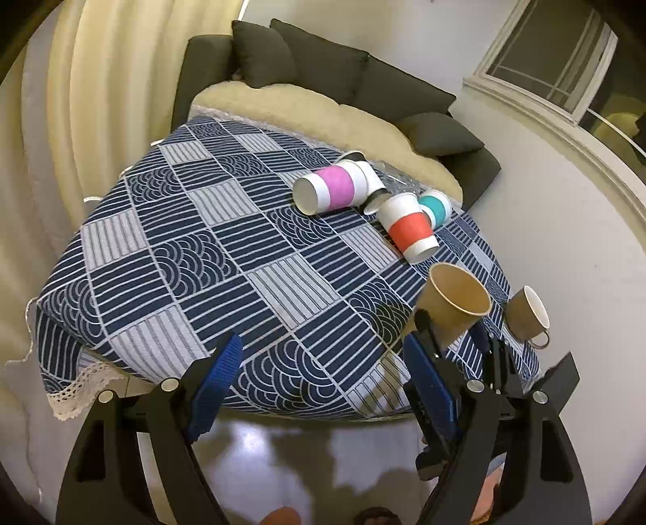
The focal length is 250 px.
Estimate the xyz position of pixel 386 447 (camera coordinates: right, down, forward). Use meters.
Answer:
(0.174, 0.491, 0.549)

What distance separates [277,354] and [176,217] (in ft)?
0.631

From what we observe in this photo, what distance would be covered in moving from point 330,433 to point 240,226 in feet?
1.762

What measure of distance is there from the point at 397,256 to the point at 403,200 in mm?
84

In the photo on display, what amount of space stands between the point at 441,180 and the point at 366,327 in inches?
34.33

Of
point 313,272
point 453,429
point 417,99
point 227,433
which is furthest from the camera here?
point 417,99

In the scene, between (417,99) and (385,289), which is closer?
(385,289)

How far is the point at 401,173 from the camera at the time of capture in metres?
0.418

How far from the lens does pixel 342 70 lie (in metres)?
0.963

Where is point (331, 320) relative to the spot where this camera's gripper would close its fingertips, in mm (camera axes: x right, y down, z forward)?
(7, 15, 115)

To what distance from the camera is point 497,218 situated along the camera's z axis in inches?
33.59

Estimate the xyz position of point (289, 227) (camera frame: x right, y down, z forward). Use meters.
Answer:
(-0.044, -0.055, 0.311)

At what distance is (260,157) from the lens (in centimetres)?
39.4

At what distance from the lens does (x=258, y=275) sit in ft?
0.807

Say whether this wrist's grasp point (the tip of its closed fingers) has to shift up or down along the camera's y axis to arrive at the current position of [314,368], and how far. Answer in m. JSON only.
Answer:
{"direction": "down", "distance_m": 0.052}

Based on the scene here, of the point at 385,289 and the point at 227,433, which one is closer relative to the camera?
the point at 385,289

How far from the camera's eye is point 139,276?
189 mm

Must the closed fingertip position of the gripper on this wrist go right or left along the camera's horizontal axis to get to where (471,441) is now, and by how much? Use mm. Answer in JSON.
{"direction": "right", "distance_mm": 42}

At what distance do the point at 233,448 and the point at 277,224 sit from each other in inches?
19.45

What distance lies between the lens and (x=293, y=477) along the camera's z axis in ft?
1.411

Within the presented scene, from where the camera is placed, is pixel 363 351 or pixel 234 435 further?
pixel 234 435

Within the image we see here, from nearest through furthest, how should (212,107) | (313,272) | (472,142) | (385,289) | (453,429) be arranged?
1. (453,429)
2. (313,272)
3. (385,289)
4. (212,107)
5. (472,142)

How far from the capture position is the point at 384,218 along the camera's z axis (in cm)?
36.0

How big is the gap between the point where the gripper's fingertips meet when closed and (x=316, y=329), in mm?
105

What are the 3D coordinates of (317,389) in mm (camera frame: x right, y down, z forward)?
(-6, 104, 200)

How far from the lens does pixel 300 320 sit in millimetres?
232

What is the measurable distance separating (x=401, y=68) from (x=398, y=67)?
0.051 ft
